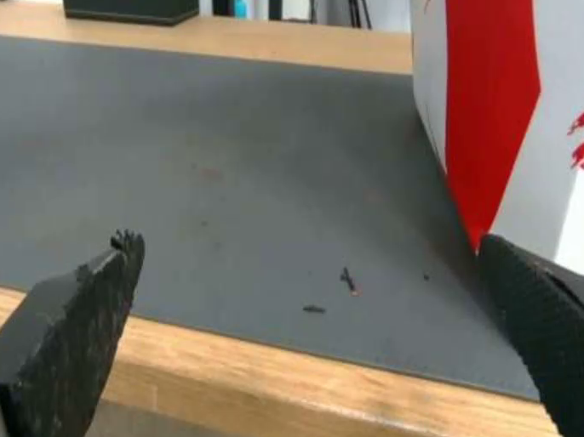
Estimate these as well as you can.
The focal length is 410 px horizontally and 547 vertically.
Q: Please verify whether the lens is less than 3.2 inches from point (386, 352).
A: No
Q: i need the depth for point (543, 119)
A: I'd estimate 169 millimetres.
